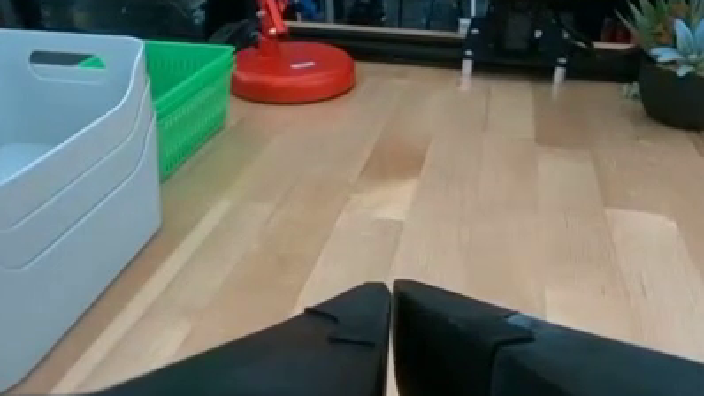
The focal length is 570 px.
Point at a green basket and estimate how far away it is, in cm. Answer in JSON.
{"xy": [184, 108], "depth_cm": 46.5}
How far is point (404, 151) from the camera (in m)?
0.538
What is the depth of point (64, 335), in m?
0.314
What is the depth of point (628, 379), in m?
0.050
